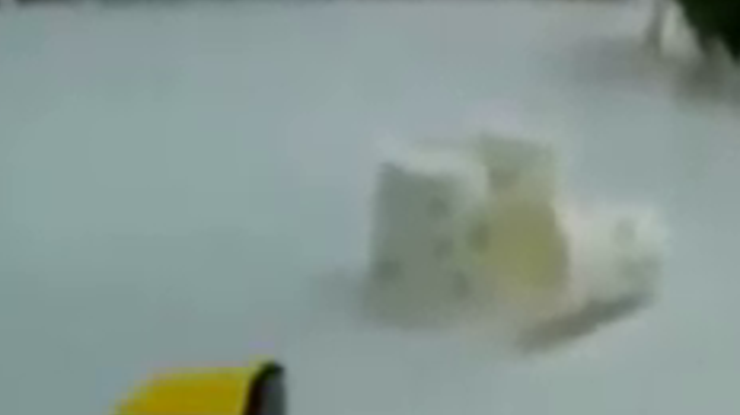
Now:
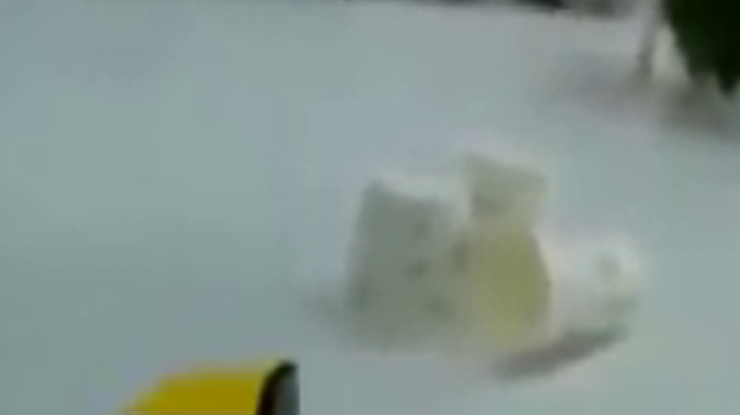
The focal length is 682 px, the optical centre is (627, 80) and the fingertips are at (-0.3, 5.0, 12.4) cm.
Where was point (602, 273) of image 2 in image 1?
[619, 239]
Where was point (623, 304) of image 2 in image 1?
[644, 270]
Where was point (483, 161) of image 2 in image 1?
[495, 137]
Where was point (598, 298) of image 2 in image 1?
[617, 264]
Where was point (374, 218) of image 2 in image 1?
[391, 199]
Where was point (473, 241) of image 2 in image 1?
[492, 216]
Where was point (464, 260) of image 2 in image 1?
[483, 236]
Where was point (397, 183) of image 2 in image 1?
[411, 161]
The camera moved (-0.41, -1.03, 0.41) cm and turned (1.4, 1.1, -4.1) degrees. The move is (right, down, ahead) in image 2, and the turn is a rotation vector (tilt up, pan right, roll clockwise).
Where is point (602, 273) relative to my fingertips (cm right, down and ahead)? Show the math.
Match in image 1: (619, 239)
Lens distortion: too large to triangulate
Depth by eye ~ 34.3 cm
Right of the camera ~ -1.3 cm
Down from the camera ~ 10.0 cm
From the fingertips = (right, down, depth) - fingertips = (-1.3, 10.0, 34.3) - (-0.3, 5.0, 12.4) = (-1.0, 5.0, 21.9) cm
Between the fingers? no
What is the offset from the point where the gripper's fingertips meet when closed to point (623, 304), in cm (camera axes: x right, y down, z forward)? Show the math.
Match in image 1: (644, 270)
Lens distortion: too large to triangulate
Depth by eye ~ 35.7 cm
Right of the camera ~ -0.2 cm
Down from the camera ~ 12.2 cm
From the fingertips = (right, down, depth) - fingertips = (-0.2, 12.2, 35.7) - (-0.3, 5.0, 12.4) = (0.1, 7.2, 23.3) cm
Between the fingers? no
